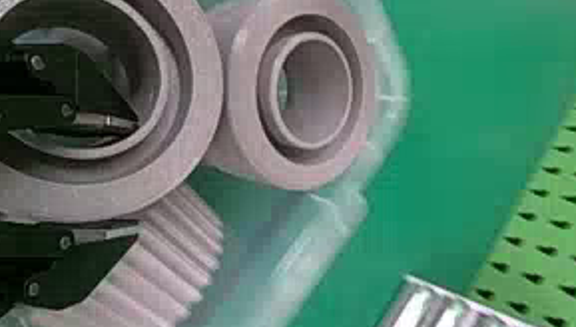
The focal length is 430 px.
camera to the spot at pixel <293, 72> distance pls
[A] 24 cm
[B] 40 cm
A
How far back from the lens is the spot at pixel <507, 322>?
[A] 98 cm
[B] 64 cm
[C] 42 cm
C
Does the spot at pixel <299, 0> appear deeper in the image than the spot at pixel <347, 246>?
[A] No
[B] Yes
A
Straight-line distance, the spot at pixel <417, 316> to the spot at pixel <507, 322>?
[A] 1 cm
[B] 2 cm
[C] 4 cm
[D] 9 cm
D
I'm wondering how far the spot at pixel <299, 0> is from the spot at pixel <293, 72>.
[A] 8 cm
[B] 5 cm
B
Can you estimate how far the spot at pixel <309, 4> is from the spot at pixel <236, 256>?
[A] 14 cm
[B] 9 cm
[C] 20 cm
A
